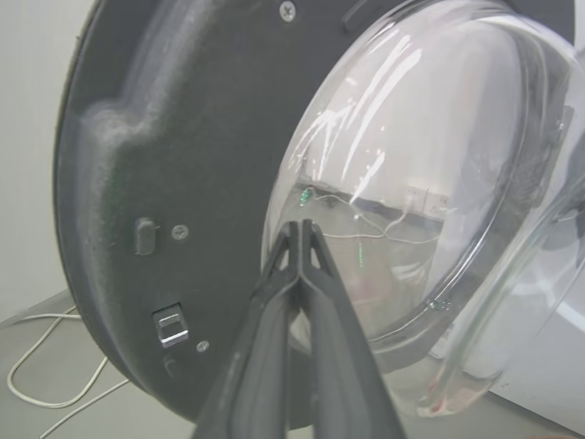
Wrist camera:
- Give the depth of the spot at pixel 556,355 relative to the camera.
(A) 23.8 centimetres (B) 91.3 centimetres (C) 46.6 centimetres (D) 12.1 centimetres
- (C)
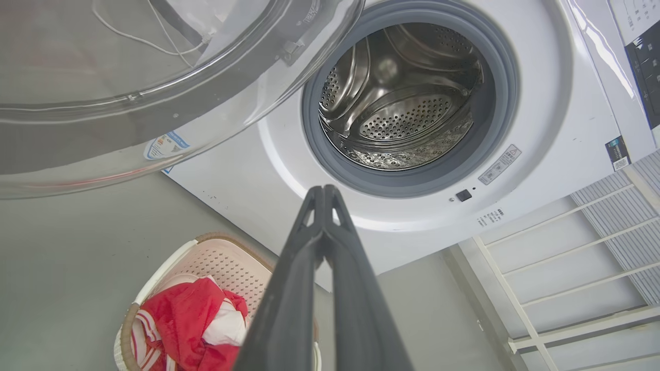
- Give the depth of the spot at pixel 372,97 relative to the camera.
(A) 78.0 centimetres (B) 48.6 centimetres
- (A)
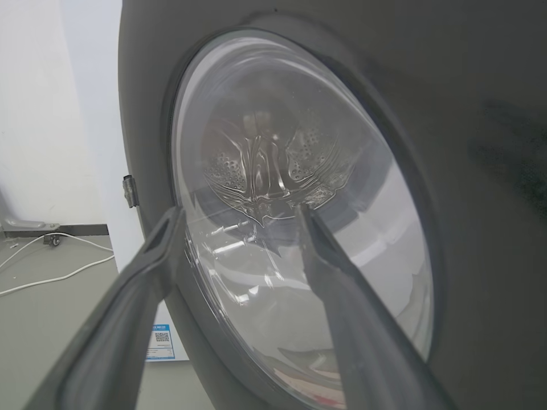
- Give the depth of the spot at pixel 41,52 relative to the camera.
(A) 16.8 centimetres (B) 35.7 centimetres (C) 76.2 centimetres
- (C)
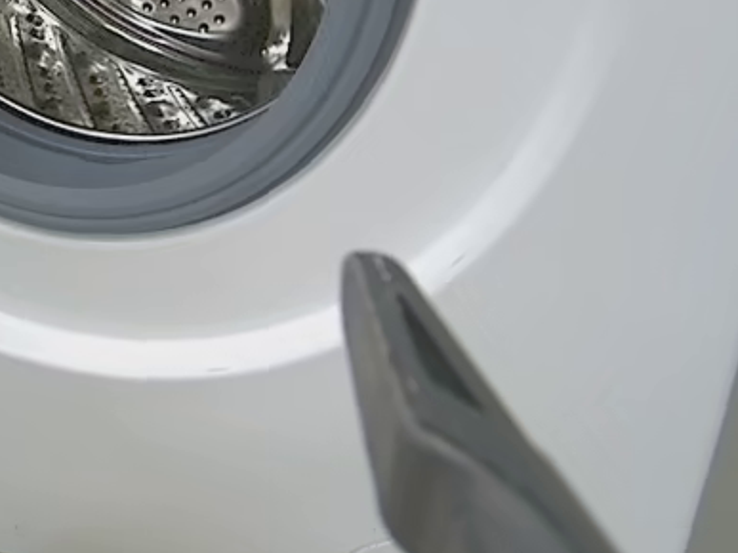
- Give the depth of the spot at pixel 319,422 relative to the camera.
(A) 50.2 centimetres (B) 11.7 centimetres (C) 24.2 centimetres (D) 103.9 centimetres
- (A)
